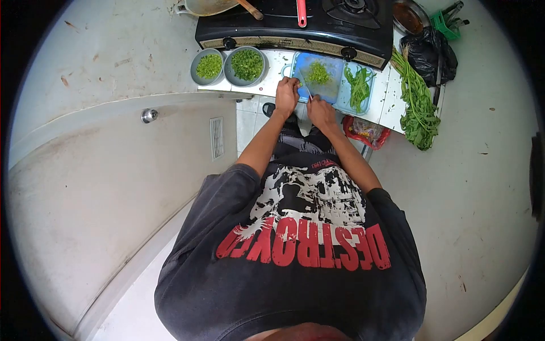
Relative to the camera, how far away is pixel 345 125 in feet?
3.606

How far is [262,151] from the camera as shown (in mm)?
412

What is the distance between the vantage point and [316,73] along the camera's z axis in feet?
1.712

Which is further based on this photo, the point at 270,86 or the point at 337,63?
the point at 270,86

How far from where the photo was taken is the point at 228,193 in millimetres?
317

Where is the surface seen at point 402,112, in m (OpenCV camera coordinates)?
(0.500, -0.255, 0.527)

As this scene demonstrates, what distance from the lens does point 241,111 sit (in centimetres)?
150.1

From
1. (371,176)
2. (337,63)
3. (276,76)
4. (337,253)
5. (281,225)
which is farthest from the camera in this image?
(276,76)

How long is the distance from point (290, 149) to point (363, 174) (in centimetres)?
26.5

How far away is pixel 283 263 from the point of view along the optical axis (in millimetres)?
207

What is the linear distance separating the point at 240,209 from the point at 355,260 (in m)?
0.208

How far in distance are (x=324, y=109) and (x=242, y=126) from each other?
1.190 m

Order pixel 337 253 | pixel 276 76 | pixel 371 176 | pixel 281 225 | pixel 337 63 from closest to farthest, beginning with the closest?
1. pixel 337 253
2. pixel 281 225
3. pixel 371 176
4. pixel 337 63
5. pixel 276 76

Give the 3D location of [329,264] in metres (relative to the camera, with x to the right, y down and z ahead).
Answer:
(0.070, 0.116, 0.204)

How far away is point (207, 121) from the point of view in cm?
108.5

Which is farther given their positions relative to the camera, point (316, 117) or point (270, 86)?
point (270, 86)

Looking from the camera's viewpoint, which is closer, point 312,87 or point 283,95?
point 283,95

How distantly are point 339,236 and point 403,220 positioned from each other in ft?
0.626

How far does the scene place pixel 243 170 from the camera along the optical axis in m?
0.364

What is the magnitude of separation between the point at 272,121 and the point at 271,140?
0.070 metres

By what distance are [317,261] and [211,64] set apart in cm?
74.5

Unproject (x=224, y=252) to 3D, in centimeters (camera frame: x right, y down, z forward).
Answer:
(-7.6, 10.9, 22.9)

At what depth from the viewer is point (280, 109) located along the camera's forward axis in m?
0.505
